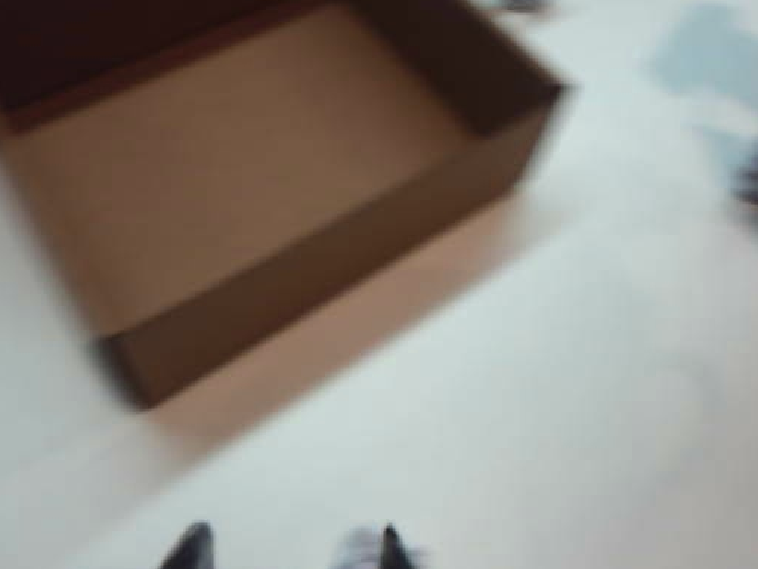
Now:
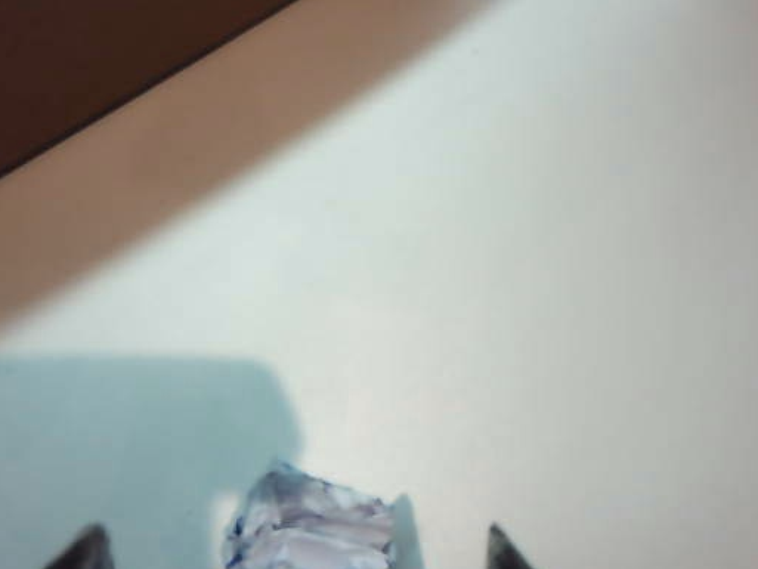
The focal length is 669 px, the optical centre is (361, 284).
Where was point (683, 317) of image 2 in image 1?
[629, 453]
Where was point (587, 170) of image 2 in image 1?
[566, 360]
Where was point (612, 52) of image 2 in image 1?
[582, 288]
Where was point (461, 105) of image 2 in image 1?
[487, 320]
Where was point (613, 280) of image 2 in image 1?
[583, 428]
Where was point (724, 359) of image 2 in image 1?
[658, 482]
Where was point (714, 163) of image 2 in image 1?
[650, 357]
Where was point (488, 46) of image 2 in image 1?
[504, 285]
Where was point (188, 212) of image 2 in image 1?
[328, 380]
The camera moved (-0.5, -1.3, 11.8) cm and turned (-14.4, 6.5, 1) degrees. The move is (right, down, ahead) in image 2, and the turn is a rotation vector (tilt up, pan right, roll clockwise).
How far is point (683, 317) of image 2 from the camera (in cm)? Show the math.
Same point in image 1: (629, 453)
Lens distortion: small
With the camera's turn undone = (629, 453) rotated by (14.4, -6.5, -1) degrees = (539, 275)
Disparity in x = 539 - 683 = -144 px
Pixels from centre = 539 - 361 = 178 px
Depth = (focal length * move right - pixels from centre * move ahead) / disparity = (669 * (-0.5) - 178 * 11.8) / (-144) = (-334.5 - 2100.4) / (-144) = -2434.9 / (-144) = 16.9 cm
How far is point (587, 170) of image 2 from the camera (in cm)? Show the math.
Same point in image 1: (566, 360)
Lens distortion: small
With the camera's turn undone = (566, 360) rotated by (14.4, -6.5, -1) degrees = (485, 188)
Disparity in x = 485 - 587 = -102 px
Pixels from centre = 485 - 361 = 124 px
Depth = (focal length * move right - pixels from centre * move ahead) / disparity = (669 * (-0.5) - 124 * 11.8) / (-102) = (-334.5 - 1463.2) / (-102) = -1797.7 / (-102) = 17.6 cm
